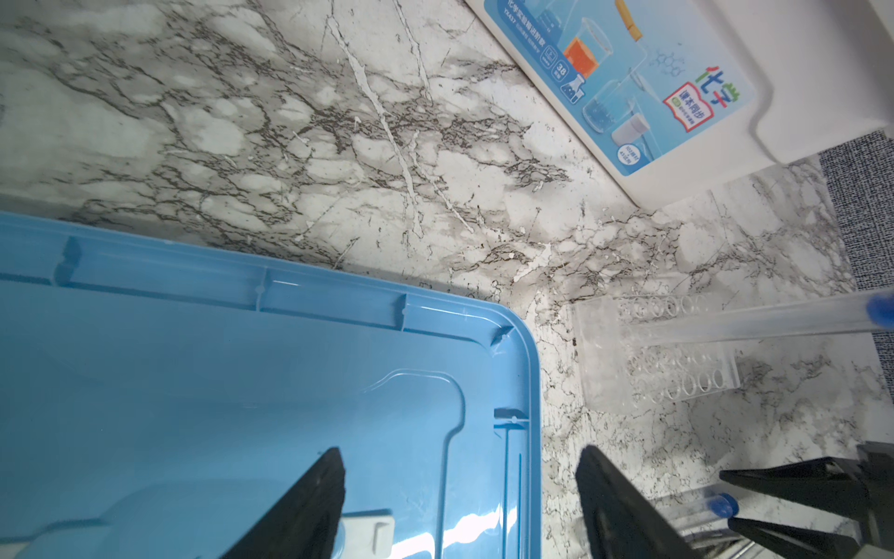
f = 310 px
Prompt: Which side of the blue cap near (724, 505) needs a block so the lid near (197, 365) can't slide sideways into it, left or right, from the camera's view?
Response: left

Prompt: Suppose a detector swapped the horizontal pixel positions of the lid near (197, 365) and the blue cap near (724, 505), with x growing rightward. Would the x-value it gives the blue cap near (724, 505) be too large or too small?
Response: too small

